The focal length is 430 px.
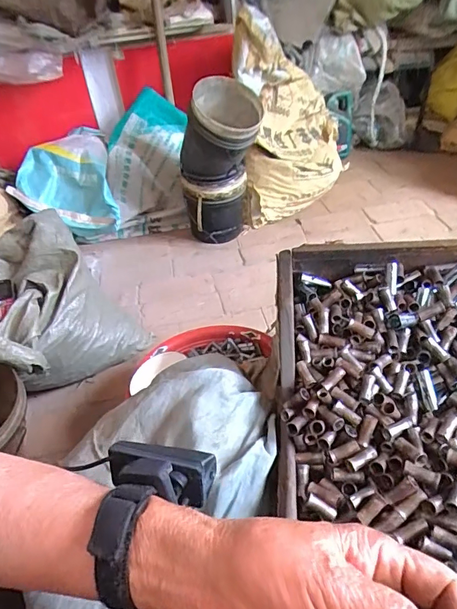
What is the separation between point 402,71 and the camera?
198.0 cm

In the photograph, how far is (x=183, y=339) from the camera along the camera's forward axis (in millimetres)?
994

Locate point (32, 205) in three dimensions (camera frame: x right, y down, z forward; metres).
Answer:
(-0.646, -0.325, 1.403)

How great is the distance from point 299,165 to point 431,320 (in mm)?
1240

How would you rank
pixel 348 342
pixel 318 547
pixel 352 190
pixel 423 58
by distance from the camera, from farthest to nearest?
pixel 423 58 > pixel 352 190 > pixel 348 342 > pixel 318 547

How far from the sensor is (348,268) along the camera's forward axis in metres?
0.48

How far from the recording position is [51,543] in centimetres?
24.6

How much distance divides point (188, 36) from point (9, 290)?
39.90 inches

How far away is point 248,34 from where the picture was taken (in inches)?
59.53

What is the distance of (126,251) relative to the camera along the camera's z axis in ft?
4.92

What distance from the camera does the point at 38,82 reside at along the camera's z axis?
1.31 metres

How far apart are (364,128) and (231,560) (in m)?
2.31

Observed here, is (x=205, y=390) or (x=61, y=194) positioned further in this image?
(x=61, y=194)

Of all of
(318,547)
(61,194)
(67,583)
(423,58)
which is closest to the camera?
(318,547)

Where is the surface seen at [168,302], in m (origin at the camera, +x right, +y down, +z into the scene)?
(-0.186, -0.006, 1.322)

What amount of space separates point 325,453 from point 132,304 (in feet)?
3.29

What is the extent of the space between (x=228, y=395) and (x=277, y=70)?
4.977ft

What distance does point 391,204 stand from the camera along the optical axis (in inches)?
63.45

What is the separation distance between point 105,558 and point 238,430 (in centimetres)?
17.0

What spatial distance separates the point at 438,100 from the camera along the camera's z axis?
2.06 metres

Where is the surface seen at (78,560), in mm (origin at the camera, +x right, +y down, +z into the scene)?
(-86, 148, 245)

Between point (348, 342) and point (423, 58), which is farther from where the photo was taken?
point (423, 58)

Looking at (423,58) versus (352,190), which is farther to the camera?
(423,58)
